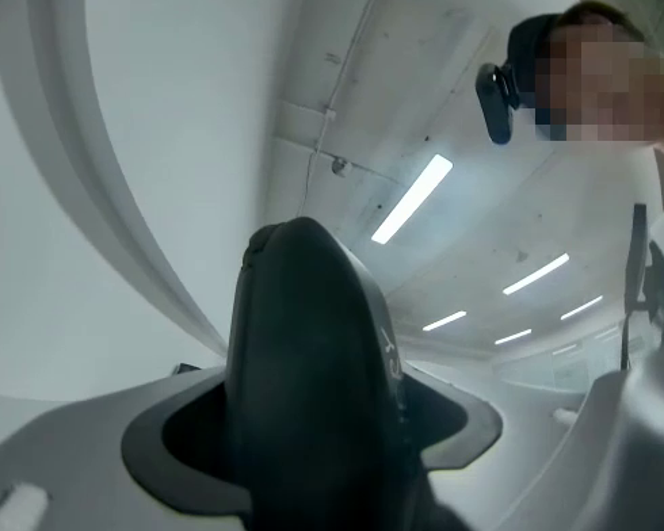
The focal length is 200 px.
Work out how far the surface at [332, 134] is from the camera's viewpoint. Roughly 1845 millimeters.
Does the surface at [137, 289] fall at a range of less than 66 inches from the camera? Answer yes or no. Yes.
